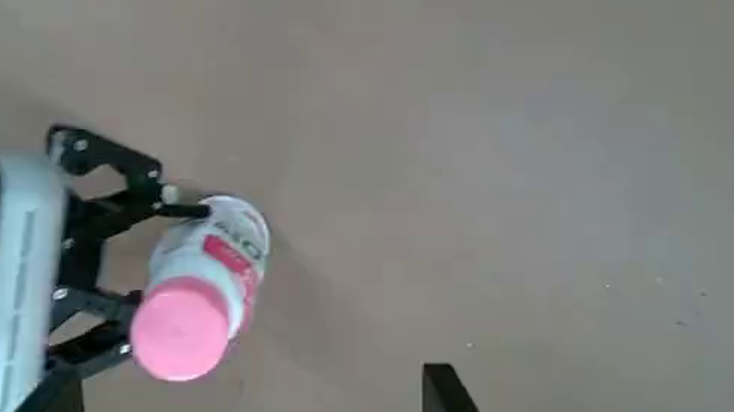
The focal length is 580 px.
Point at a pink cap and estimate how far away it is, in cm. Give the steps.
Position in the image: (179, 322)
Edge pixels: (179, 277), (179, 380)
Size in pixels = 380 - 277 = 103 px
True size: about 4.0 cm
Distance from the camera = focal length * true size / size in pixels = 580 * 4.0 / 103 = 22.5 cm
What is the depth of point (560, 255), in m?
0.434
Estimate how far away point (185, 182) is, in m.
0.423
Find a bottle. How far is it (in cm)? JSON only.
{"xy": [209, 262], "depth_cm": 26.0}
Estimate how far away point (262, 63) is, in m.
0.417
